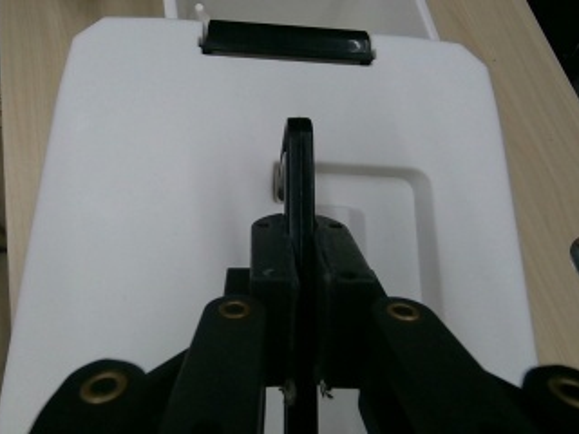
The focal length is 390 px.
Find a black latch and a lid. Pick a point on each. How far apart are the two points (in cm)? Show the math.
Black latch: at (286, 40), depth ≈ 15.9 cm
Lid: at (147, 181), depth ≈ 13.3 cm
Offset across the image ≈ 7.8 cm
Depth offset = 15.9 − 13.3 = 2.6 cm
Distance = √(offset across the image² + depth offset²) = √(7.8² + 2.6²) = 8.2 cm
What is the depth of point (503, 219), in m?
0.146
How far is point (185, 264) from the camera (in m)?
0.123
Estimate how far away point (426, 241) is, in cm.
14.2
